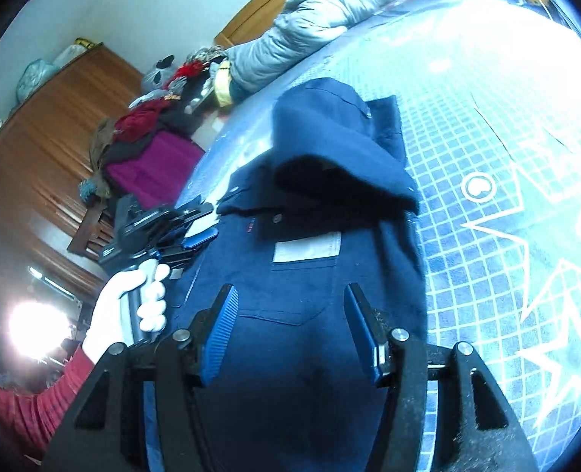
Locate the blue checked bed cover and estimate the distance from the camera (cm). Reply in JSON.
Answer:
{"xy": [481, 240], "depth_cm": 11.4}

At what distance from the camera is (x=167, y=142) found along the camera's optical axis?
1.120 meters

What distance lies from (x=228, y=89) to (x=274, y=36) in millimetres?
455

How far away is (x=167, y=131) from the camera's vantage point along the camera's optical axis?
1.131 meters

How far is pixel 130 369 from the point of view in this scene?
2.11 inches

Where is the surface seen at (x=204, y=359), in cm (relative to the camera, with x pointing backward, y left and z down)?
(-6.2, 2.7, 3.9)

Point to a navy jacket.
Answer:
[314,265]

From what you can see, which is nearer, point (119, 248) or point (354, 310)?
point (354, 310)

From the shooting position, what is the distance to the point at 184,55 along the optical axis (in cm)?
131.8

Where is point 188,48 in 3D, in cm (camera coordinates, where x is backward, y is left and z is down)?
(-127.4, 82.2, -151.1)

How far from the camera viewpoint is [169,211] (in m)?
0.208

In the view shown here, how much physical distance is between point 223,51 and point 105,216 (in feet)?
4.432

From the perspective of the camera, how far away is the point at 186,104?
122.4cm

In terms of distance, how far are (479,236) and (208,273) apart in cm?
27.4

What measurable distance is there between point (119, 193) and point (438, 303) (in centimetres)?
130.1

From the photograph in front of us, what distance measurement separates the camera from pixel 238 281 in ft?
0.751

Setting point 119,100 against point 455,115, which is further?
point 119,100

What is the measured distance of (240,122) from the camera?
82.6 centimetres

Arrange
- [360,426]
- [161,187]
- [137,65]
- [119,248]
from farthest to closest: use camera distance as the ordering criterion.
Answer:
[137,65], [161,187], [119,248], [360,426]
